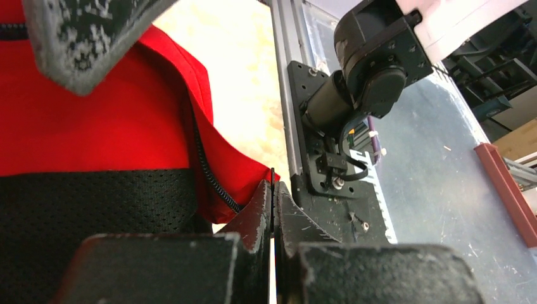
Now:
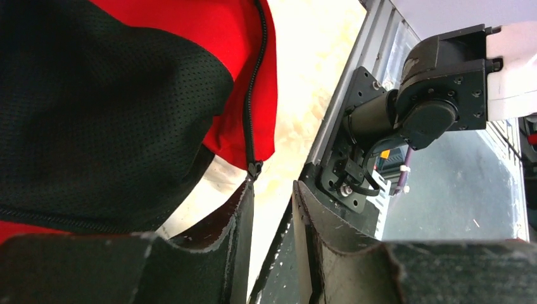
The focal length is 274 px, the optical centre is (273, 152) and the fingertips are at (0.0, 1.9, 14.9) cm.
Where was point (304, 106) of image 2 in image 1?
[261, 124]
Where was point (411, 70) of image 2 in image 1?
[345, 52]
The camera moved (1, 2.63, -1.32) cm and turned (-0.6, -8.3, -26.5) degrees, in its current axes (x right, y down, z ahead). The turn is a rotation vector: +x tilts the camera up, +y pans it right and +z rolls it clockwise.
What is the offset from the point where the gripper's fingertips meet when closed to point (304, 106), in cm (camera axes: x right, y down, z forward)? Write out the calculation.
Match in image 1: (261, 124)
Lens distortion: small
Corrected for the turn = (261, 124) rotated by (0.6, 8.3, 26.5) degrees = (314, 128)
Shift in y = 128 - 106 = 22 px
Pixels from centre = 128 - 152 = -24 px
Depth = (focal length * move down - pixels from centre * move ahead) / shift = (274 * 2.63 - (-24) * (-1.32)) / 22 = (720.62 - 31.68) / 22 = 688.94 / 22 = 31.3 cm
Right of the camera = (x - centre x) * depth / focal length = (304 - 273) * 31.3 / 274 = 3.5 cm
Down from the camera = (y - centre y) * depth / focal length = (106 - 152) * 31.3 / 274 = -5.3 cm
Offset = (right, down, depth) - fingertips = (3.5, -5.3, 31.3) - (0.0, 1.9, 14.9) = (3.5, -7.2, 16.4) cm
Between the fingers? no
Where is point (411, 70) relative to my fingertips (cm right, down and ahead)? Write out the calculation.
Match in image 1: (345, 52)
Lens distortion: small
Corrected for the turn = (345, 52) rotated by (0.6, 8.3, 26.5) degrees = (430, 97)
Shift in y = 97 - 70 = 27 px
Pixels from centre = 97 - 152 = -55 px
Depth = (focal length * move down - pixels from centre * move ahead) / shift = (274 * 2.63 - (-55) * (-1.32)) / 27 = (720.62 - 72.6) / 27 = 648.02 / 27 = 24.0 cm
Right of the camera = (x - centre x) * depth / focal length = (411 - 273) * 24.0 / 274 = 12.1 cm
Down from the camera = (y - centre y) * depth / focal length = (70 - 152) * 24.0 / 274 = -7.2 cm
Offset = (right, down, depth) - fingertips = (12.1, -7.2, 24.0) - (0.0, 1.9, 14.9) = (12.1, -9.1, 9.1) cm
Between the fingers? no
